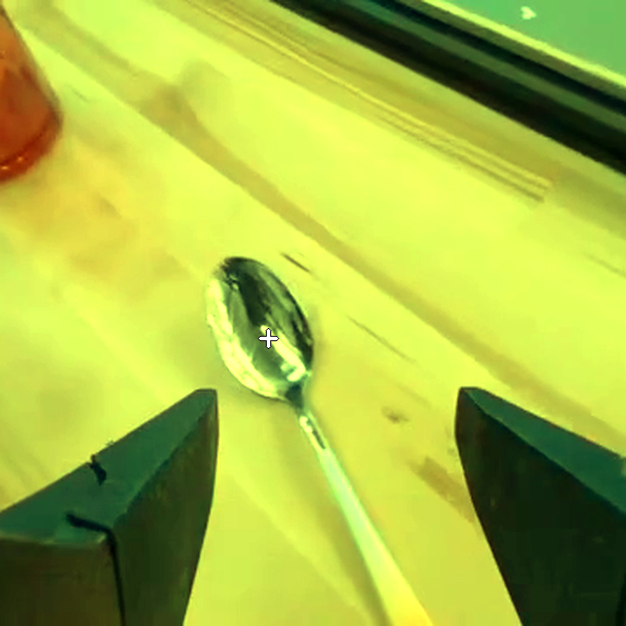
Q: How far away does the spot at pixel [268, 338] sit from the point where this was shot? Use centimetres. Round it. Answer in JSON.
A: {"result_cm": 20}
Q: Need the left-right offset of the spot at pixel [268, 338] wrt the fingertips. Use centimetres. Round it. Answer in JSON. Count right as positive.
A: {"right_cm": -2}
